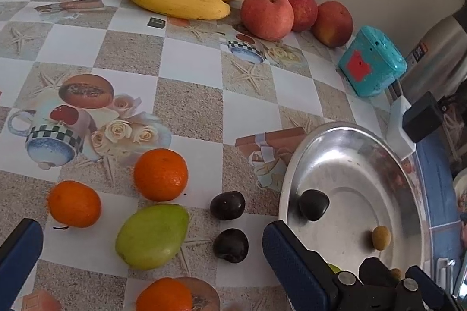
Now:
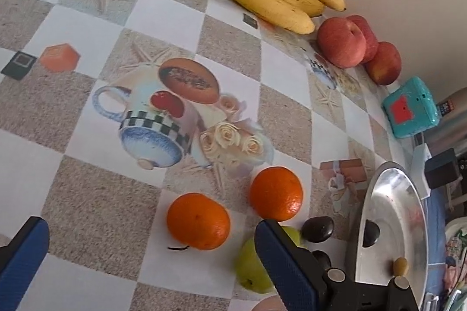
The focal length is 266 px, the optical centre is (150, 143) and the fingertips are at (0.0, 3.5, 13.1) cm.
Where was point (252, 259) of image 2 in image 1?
[122, 236]
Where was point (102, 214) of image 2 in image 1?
[12, 206]
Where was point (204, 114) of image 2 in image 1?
[97, 116]
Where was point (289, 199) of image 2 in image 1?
[166, 177]
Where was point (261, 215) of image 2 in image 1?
[148, 197]
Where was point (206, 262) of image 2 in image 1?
[97, 242]
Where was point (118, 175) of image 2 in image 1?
[24, 176]
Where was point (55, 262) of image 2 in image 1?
out of view
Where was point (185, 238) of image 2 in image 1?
[60, 218]
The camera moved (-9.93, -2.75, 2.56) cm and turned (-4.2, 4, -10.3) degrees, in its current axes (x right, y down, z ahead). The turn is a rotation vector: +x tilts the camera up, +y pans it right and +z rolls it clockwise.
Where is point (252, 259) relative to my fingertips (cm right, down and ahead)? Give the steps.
In image 1: (122, 236)
Lens distortion: too large to triangulate
Estimated depth ≈ 13.9 cm
Right of the camera ≈ 6.1 cm
Down from the camera ≈ 6.9 cm
Offset = (right, down, depth) − fingertips = (6.1, 6.9, 13.9) − (0.0, 3.5, 13.1) = (6.1, 3.4, 0.8) cm
Would closing now pinch that exact spot? no
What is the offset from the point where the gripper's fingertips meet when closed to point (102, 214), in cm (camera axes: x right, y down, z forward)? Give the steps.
In image 1: (12, 206)
Lens distortion: too large to triangulate
Estimated depth ≈ 15.4 cm
Right of the camera ≈ -2.9 cm
Down from the camera ≈ 4.3 cm
Offset = (right, down, depth) − fingertips = (-2.9, 4.3, 15.4) − (0.0, 3.5, 13.1) = (-2.9, 0.8, 2.3) cm
Would closing now pinch that exact spot? no
